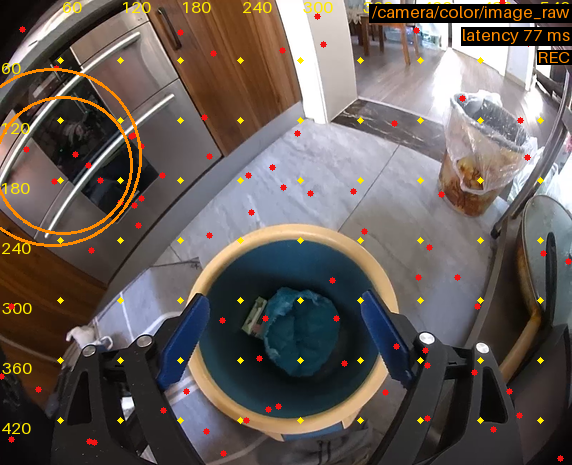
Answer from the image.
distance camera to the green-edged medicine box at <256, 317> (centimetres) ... 37.0
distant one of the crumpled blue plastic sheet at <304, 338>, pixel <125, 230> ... pixel <125, 230>
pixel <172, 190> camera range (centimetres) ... 60.3
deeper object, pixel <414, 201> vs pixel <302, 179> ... pixel <302, 179>
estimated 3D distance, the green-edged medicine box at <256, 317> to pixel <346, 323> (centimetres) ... 17.3
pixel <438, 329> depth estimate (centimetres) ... 38.0
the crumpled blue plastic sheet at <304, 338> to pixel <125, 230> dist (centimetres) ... 57.4
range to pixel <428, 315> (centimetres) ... 40.6
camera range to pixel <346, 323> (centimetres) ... 39.1
